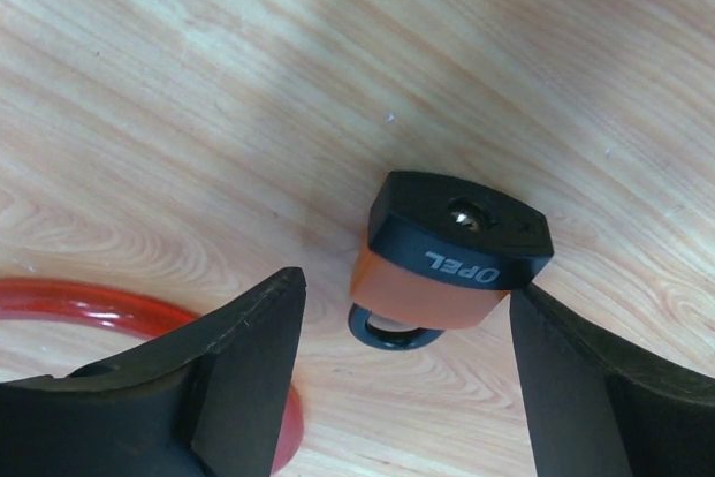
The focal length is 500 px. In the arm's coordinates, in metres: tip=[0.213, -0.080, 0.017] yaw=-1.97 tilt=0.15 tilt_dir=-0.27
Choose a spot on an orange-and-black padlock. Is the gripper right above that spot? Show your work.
Orange-and-black padlock: at (456, 248)
Spot straight below the gripper: (407, 283)
Error right in the picture ≈ 0.012 m
Error up in the picture ≈ 0.031 m
Picture right, in the arm's axes = (cos(yaw), sin(yaw)) = (cos(-1.97), sin(-1.97)) = (-0.389, -0.921)
Picture up, in the arm's axes = (-sin(yaw), cos(yaw)) = (0.921, -0.389)
Move = error right * picture right + error up * picture up = 0.012 * (-0.389, -0.921) + 0.031 * (0.921, -0.389) = (0.024, -0.023) m
Target = tip + move = (0.213, -0.080) + (0.024, -0.023) = (0.237, -0.103) m
Distance to move = sqrt(0.024^2 + (-0.023)^2) = 0.033 m
Lined up (within 0.02 m)? 0.033 >= 0.02, so no
